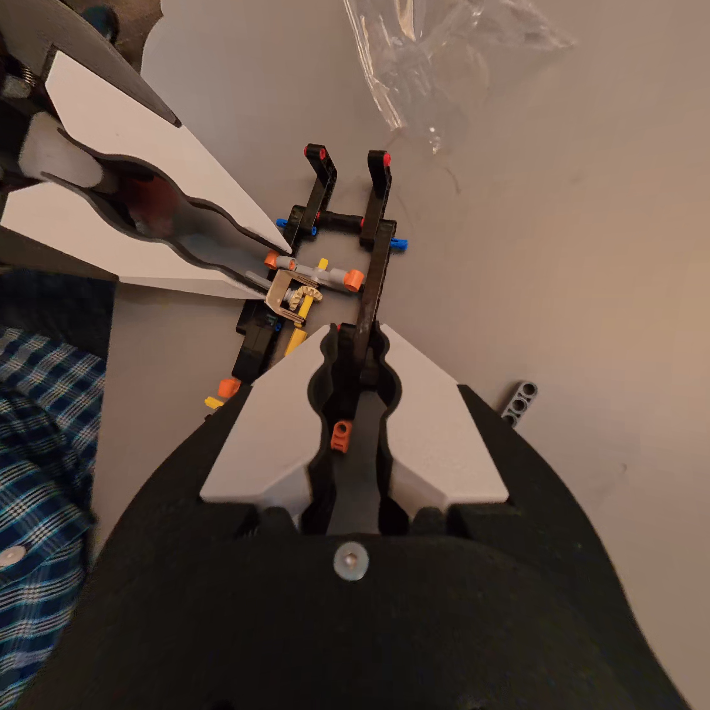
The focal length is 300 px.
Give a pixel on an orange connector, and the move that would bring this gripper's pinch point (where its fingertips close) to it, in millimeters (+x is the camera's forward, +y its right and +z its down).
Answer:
(340,436), offset (-6, -8, 55)

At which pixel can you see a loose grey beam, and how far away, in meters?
[519,399], 0.132 meters

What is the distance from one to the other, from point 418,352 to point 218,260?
0.15 metres

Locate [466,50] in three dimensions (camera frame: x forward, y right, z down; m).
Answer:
(0.151, 0.056, -0.154)

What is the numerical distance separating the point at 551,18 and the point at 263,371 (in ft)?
0.73

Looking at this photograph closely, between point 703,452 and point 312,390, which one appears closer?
point 312,390

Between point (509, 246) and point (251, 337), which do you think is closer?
point (509, 246)

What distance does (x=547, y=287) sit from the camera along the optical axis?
0.442 feet

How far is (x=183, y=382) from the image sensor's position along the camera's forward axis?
0.20m

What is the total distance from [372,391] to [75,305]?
293mm

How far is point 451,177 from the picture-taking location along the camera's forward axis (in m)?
0.15

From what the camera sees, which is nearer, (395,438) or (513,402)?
(395,438)

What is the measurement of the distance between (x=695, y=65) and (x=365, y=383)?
191 mm

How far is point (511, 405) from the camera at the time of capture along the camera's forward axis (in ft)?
0.43

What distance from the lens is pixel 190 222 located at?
7.90 inches

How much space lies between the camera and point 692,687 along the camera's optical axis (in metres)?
0.11

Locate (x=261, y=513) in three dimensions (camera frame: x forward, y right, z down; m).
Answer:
(0.062, -0.020, 0.033)

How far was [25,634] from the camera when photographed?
17.7 centimetres

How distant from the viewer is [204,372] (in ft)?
0.63
